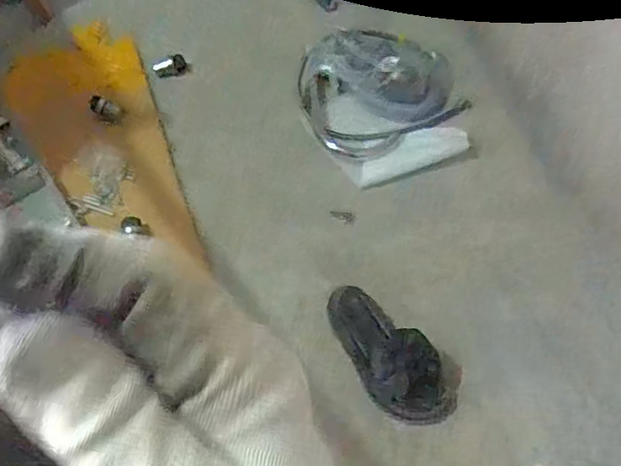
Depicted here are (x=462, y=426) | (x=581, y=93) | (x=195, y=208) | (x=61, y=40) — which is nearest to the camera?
(x=462, y=426)

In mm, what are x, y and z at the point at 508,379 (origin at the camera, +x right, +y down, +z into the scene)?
(298, 220, 880)

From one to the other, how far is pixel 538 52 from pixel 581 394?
612 millimetres

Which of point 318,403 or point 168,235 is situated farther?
point 168,235

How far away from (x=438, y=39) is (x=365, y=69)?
21.9 centimetres

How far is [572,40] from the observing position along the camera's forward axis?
1.003 metres

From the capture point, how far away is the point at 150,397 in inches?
5.13

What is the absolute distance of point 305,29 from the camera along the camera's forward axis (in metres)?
1.350

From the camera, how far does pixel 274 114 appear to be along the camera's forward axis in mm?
1212

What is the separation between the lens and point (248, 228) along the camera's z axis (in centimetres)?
106.5

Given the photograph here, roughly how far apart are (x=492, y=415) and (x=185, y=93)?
2.870 feet

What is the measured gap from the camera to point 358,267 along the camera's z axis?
1019 millimetres

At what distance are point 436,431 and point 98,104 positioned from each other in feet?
2.894

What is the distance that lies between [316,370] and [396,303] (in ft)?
0.575

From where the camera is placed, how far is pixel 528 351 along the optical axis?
90.1cm

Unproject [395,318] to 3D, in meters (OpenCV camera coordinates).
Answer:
(0.139, 0.140, 0.962)

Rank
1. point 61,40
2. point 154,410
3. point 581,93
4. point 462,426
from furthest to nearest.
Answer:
point 61,40 → point 581,93 → point 462,426 → point 154,410

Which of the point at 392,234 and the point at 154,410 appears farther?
the point at 392,234

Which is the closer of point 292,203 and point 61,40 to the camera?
point 292,203

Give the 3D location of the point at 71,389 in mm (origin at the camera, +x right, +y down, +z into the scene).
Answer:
(-50, 33, 122)

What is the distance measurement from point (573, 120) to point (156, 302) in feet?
3.269

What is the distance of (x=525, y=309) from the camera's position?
946mm

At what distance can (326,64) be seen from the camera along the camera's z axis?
1.215m
